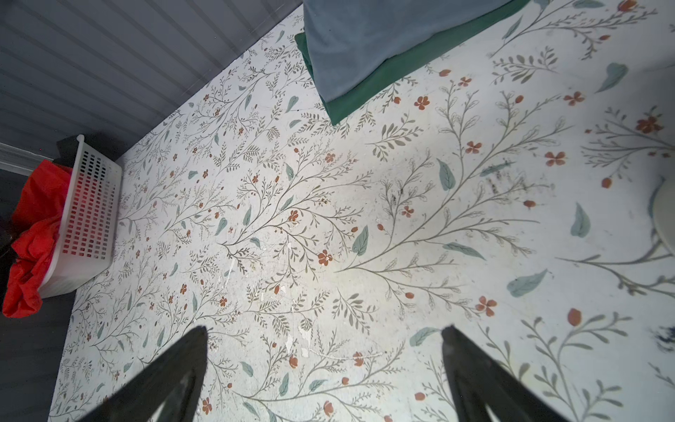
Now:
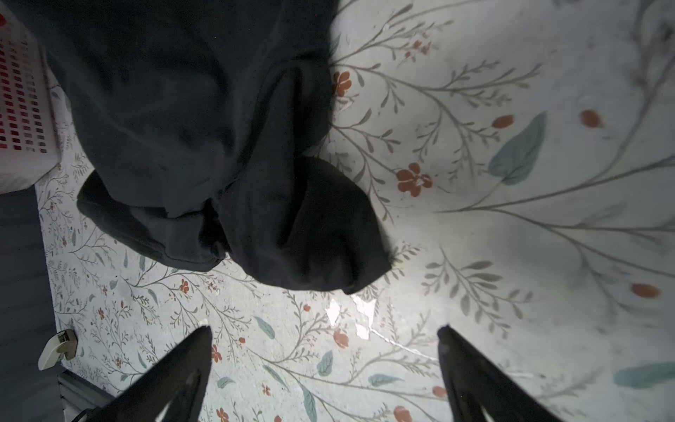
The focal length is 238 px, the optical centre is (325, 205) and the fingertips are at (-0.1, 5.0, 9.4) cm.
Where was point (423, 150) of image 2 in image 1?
[328, 243]
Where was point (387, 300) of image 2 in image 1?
[316, 326]
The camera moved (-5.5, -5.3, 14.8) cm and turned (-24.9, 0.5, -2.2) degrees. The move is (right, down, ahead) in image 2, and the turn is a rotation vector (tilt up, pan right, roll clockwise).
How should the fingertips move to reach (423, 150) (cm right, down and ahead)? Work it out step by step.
Match in image 1: (328, 243)
Lens distortion: small
With the camera's turn undone = (328, 243) rotated by (24.9, -0.5, 2.2) degrees = (326, 138)
Disparity in x = 326 − 423 = -97 px
Pixels from centre = 326 − 325 = 1 px
Depth = (focal length × move right − pixels from centre × move ahead) ÷ disparity = (238 × (-5.5) − 1 × 14.8) ÷ (-97) = (-1309 − 14.8) ÷ (-97) = -1323.8 ÷ (-97) = 13.6 cm
Right of the camera = (x − centre x) × depth ÷ focal length = (423 − 325) × 13.6 ÷ 238 = 5.6 cm
Down from the camera = (y − centre y) × depth ÷ focal length = (150 − 205) × 13.6 ÷ 238 = -3.1 cm
Offset = (right, down, depth) − fingertips = (5.6, -3.1, 13.6) − (-0.1, 5.0, 9.4) = (5.7, -8.1, 4.2) cm
Between the fingers? no
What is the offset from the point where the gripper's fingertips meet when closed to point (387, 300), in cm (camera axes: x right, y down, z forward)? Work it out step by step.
Match in image 1: (316, 326)
Lens distortion: small
With the camera's turn undone = (316, 326) rotated by (24.9, -0.5, 2.2) degrees = (313, 213)
Disparity in y = 213 − 300 = -87 px
Pixels from centre = 213 − 205 = 8 px
Depth = (focal length × move down − pixels from centre × move ahead) ÷ disparity = (238 × (-5.3) − 8 × 14.8) ÷ (-87) = (-1261.4 − 118.4) ÷ (-87) = -1379.8 ÷ (-87) = 15.9 cm
Right of the camera ≈ 4.2 cm
Down from the camera ≈ 6.0 cm
Offset = (right, down, depth) − fingertips = (4.2, 6.0, 15.9) − (-0.1, 5.0, 9.4) = (4.3, 1.0, 6.5) cm
Between the fingers? no
